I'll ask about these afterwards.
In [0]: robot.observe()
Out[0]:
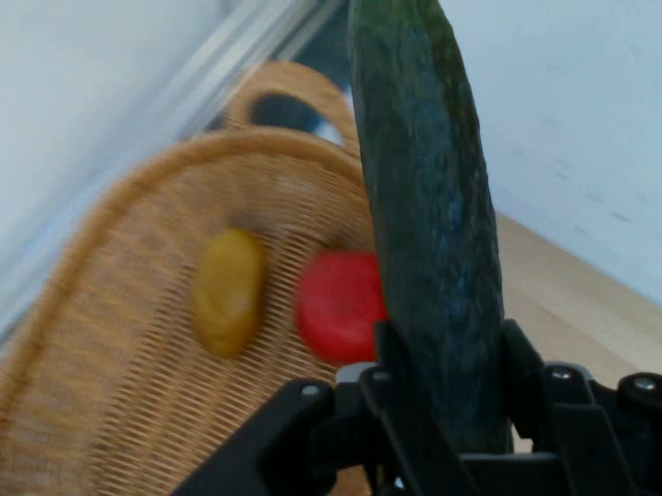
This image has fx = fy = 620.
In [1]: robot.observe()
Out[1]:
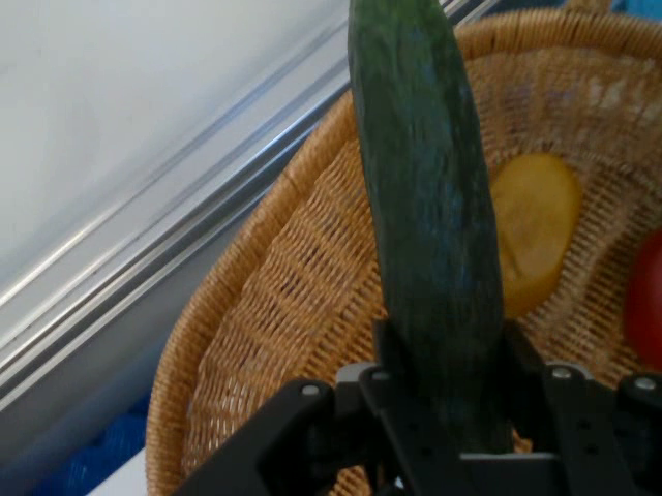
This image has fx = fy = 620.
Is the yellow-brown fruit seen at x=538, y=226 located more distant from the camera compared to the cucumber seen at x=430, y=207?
yes

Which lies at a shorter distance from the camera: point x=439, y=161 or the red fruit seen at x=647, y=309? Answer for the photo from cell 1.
point x=439, y=161

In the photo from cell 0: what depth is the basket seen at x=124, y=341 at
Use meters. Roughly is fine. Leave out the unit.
0.48

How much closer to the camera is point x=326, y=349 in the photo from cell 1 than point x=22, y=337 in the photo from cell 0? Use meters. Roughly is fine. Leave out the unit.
0.07

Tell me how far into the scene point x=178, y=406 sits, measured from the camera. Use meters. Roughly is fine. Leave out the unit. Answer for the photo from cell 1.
0.33

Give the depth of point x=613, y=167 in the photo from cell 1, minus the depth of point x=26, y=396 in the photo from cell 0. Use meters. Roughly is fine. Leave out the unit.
-0.09

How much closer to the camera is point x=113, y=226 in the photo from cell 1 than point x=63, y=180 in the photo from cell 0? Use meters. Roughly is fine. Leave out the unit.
0.13

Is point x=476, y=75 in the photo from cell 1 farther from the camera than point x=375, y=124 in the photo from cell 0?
yes

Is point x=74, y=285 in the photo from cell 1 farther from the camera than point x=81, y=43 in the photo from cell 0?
no

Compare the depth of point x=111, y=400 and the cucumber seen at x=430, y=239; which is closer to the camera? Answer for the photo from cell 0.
cucumber seen at x=430, y=239

